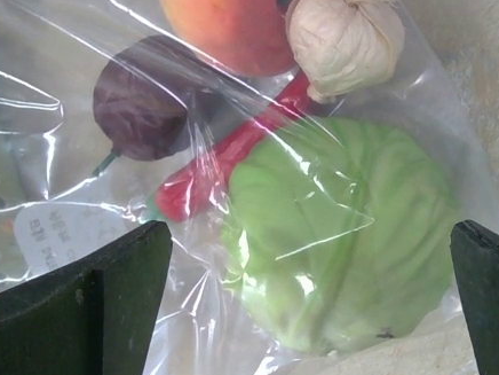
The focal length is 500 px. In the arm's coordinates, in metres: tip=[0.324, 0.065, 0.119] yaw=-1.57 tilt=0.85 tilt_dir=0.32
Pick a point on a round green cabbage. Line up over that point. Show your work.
Round green cabbage: at (340, 220)
Going straight down, the gripper lands at: (347, 210)
Gap right in the picture ≈ -0.003 m
Gap up in the picture ≈ -0.004 m
Picture right, in the arm's axes = (cos(yaw), sin(yaw)) = (cos(-1.57), sin(-1.57)) = (0.001, -1.000)
Picture up, in the arm's axes = (-sin(yaw), cos(yaw)) = (1.000, 0.001)
Move = gap right * picture right + gap up * picture up = -0.003 * (0.001, -1.000) + (-0.004) * (1.000, 0.001) = (-0.004, 0.003) m
Goal = tip + move = (0.324, 0.065) + (-0.004, 0.003) = (0.320, 0.068) m
Distance to move = sqrt((-0.004)^2 + 0.003^2) = 0.005 m
Lined up before the move (within 0.02 m)? 0.005 < 0.02, so yes
